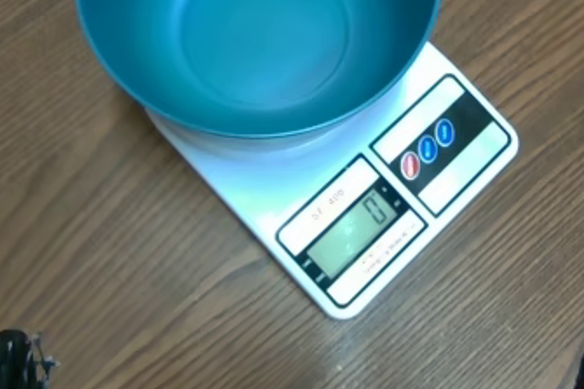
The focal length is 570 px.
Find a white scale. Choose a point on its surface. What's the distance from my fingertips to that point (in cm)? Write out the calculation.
Where the fingertips would meet: at (308, 364), depth ≈ 9.5 cm
White scale: at (344, 194), depth ≈ 31.2 cm
Ahead = object depth - fingertip depth = 31.2 - 9.5 = 21.7 cm
Right of the fingertips ≈ 1.7 cm
Down from the fingertips ≈ -1.7 cm
Distance = √(ahead² + right² + down²) = √(21.7² + 1.7² + (-1.7)²) = 21.8 cm
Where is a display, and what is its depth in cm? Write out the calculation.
Pixel: (349, 238)
Opposite edges: (319, 266), (384, 201)
Span in the image = √((384 - 319)² + (266 - 201)²) = 92 px
Real span ≈ 5.1 cm
Depth = focal length × real span / span in the image = 570 × 5.1 / 92 = 31.6 cm
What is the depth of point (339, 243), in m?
0.307
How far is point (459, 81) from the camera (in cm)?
33.3
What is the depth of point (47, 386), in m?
0.300
